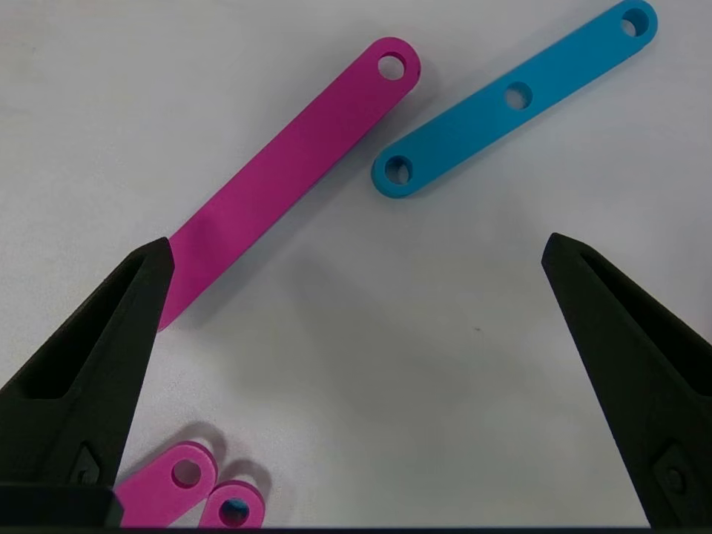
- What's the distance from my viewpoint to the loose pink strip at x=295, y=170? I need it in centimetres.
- 16.0cm.
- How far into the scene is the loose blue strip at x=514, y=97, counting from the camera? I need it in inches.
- 7.1in.
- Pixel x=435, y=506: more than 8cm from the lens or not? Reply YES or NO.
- YES.
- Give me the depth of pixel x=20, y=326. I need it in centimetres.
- 15.8cm.
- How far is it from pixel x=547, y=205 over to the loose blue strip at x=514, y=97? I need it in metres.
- 0.041m.
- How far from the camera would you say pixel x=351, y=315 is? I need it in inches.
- 6.9in.
